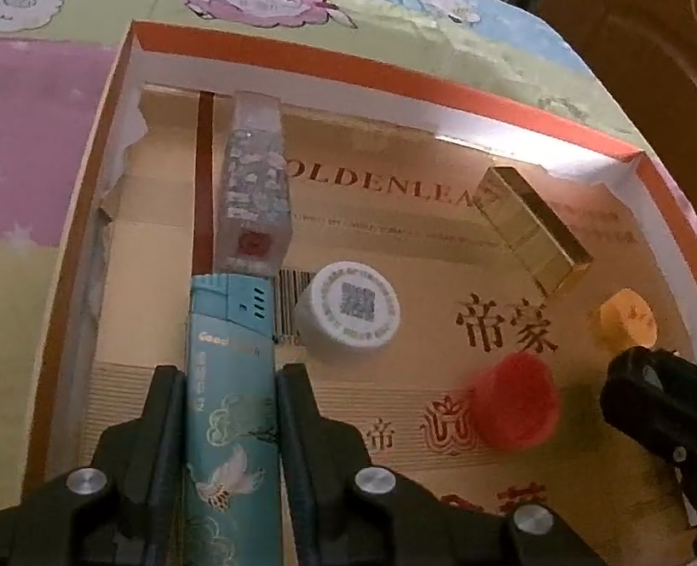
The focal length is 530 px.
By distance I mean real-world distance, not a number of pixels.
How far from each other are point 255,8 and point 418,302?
0.722 feet

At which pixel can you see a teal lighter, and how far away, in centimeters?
(230,443), 11.1 centimeters

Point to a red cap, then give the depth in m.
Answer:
[513, 402], 0.156 m

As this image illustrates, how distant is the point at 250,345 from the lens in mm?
126

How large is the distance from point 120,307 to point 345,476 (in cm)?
8.4

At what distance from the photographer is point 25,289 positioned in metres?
0.13

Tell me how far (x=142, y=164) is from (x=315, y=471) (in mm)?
130

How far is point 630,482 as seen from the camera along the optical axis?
6.86 inches

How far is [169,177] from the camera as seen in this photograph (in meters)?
0.17

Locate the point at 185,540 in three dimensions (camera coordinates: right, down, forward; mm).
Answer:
(-32, 56, 98)

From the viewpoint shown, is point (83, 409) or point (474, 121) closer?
point (83, 409)

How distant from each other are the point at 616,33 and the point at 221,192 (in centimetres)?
88.5

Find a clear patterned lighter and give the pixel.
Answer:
(257, 183)

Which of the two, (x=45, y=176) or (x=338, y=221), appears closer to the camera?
(x=45, y=176)

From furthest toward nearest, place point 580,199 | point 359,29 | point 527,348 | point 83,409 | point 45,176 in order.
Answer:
1. point 359,29
2. point 580,199
3. point 527,348
4. point 45,176
5. point 83,409

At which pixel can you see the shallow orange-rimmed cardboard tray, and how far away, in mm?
[357, 85], 222 mm

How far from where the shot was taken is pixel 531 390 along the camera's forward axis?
0.527ft

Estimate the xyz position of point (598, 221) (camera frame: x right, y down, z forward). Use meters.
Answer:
(0.141, -0.031, 0.267)

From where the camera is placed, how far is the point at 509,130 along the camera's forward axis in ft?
0.84

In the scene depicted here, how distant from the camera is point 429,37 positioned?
0.35 metres

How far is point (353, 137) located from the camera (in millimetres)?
226

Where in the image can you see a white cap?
(347, 308)
